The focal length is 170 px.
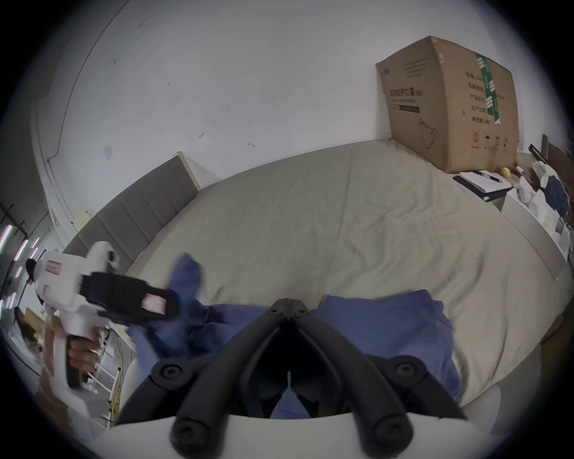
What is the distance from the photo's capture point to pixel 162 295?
5.44 inches

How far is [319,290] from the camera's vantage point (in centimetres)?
27.8

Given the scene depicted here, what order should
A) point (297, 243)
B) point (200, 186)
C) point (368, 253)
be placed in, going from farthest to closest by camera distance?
point (200, 186), point (297, 243), point (368, 253)

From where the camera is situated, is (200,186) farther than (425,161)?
Yes

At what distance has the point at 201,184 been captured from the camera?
129.0cm

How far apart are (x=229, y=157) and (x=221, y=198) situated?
45.3cm

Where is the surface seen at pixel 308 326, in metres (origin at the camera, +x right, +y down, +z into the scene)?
(0.010, 0.046, 0.071)

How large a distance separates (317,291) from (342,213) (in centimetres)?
22.3

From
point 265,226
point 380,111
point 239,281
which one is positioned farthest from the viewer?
point 380,111

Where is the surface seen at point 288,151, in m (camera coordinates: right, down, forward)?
(0.010, -0.519, 1.044)

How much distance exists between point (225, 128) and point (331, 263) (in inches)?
44.36

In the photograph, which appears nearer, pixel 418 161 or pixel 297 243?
pixel 297 243

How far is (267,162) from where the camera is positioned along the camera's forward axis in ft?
3.654

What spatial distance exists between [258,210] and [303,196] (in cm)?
16.2

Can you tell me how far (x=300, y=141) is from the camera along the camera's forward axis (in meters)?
0.991

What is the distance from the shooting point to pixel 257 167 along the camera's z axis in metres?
1.125

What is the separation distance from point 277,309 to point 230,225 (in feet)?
1.676

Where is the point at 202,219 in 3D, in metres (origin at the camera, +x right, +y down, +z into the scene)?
(-0.387, -0.049, 0.720)

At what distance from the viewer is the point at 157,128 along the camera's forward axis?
0.969 metres

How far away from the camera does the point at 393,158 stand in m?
0.589

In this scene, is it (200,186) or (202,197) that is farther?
(200,186)

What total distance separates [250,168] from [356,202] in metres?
0.929

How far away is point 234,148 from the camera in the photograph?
1072 mm
